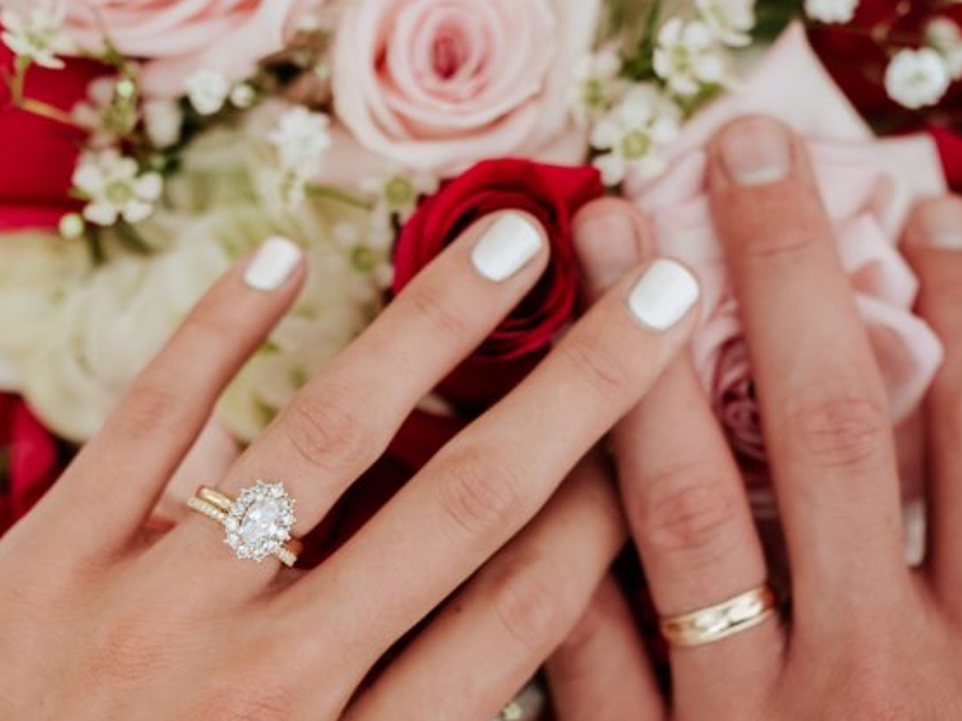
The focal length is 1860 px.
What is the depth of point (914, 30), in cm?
32.8
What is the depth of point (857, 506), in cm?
30.2
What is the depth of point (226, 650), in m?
0.29
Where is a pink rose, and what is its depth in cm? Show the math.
Pixel: (855, 212)
Endpoints: (780, 38), (912, 486)
Span in the image = sqrt((912 - 780)**2 + (486 - 38)**2) = 467 px
True span ~ 7.8 cm
Depth = focal length * true span / span in the image = 1860 * 7.8 / 467 = 31.1 cm
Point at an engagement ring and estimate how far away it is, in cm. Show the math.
Pixel: (253, 520)
Endpoints: (196, 491), (299, 545)
Span in the image = sqrt((299 - 196)**2 + (545 - 491)**2) = 116 px
True span ~ 1.8 cm
Depth = focal length * true span / span in the image = 1860 * 1.8 / 116 = 28.9 cm
